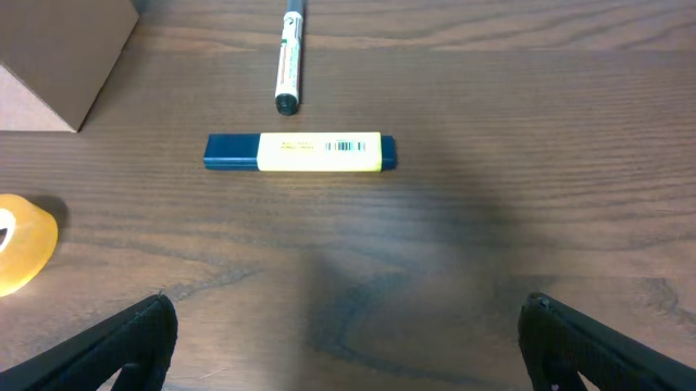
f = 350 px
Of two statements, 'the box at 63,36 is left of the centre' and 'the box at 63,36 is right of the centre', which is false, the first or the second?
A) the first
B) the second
B)
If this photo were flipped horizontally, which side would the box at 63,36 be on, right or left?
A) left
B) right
B)
